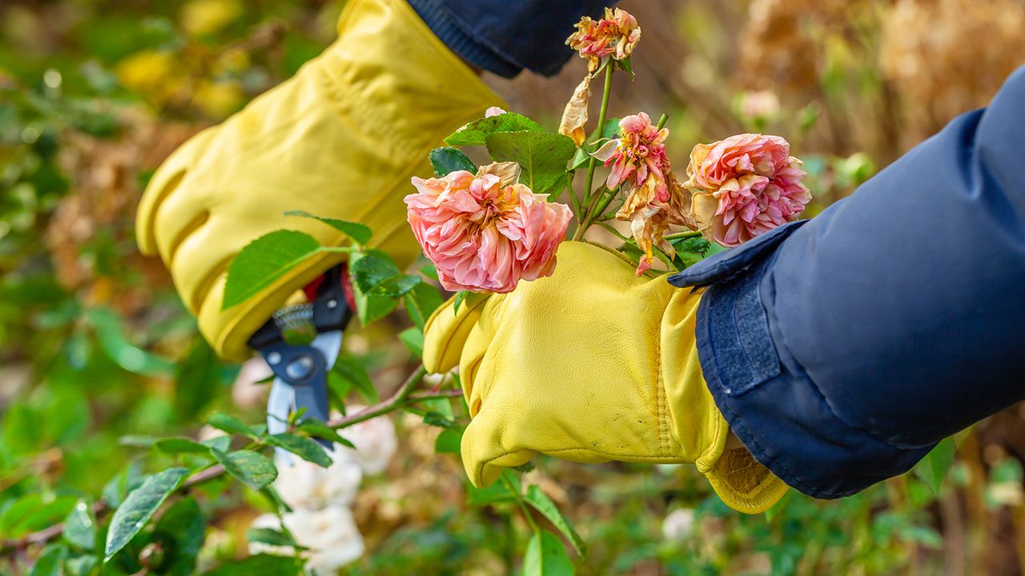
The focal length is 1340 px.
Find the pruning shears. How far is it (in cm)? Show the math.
Position in the image: (310, 357)
Edges: (279, 455), (334, 266)
Span in the image = sqrt((334 - 279)^2 + (455 - 266)^2) = 197 px
Physical span: about 11.2 cm
Distance = focal length * physical span / span in the image = 1340 * 11.2 / 197 = 76.2 cm
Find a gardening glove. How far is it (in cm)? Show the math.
Position in the image: (589, 378)
Edges: (432, 316), (786, 488)
Span in the image = sqrt((786 - 432)^2 + (488 - 316)^2) = 394 px
Physical span: about 17.1 cm
Distance = focal length * physical span / span in the image = 1340 * 17.1 / 394 = 58.2 cm
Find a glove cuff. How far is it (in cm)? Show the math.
Position in the image: (707, 418)
Edges: (666, 306), (749, 511)
Span in the image = sqrt((749 - 666)^2 + (511 - 306)^2) = 221 px
Physical span: about 9.5 cm
Distance = focal length * physical span / span in the image = 1340 * 9.5 / 221 = 57.6 cm
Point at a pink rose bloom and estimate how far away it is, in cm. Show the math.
Position in the image: (485, 229)
Edges: (407, 208), (559, 243)
Span in the image = sqrt((559 - 407)^2 + (243 - 208)^2) = 156 px
Physical span: about 6.3 cm
Distance = focal length * physical span / span in the image = 1340 * 6.3 / 156 = 54.1 cm
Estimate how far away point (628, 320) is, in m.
0.579
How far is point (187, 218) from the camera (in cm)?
78.3
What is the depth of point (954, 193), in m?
0.499
